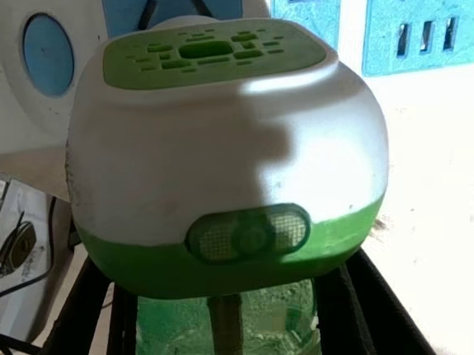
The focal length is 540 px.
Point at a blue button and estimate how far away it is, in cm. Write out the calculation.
Position in the image: (45, 42)
Edge pixels: (48, 15), (48, 95)
Size in the image = 95 − 15 = 80 px
Real size ≈ 2.4 cm
Distance from the camera = focal length × real size ÷ size in the image = 540 × 2.4 ÷ 80 = 16.2 cm
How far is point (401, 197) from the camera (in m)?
0.214
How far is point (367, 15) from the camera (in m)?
0.172
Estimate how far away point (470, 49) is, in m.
0.180
